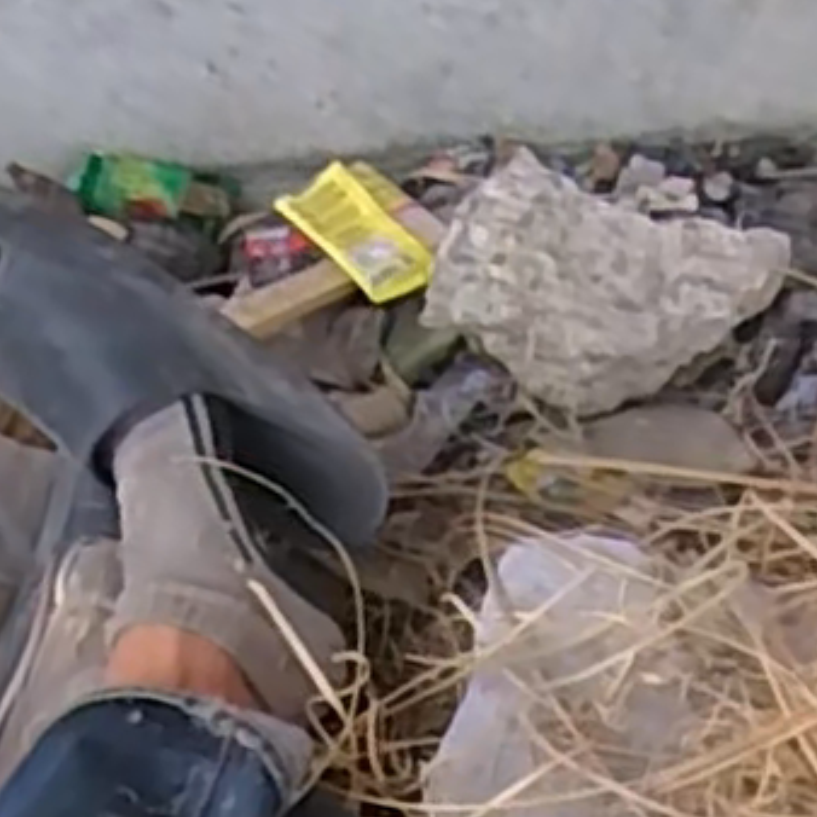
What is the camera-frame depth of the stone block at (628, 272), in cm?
108.6
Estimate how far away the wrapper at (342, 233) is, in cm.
111.1
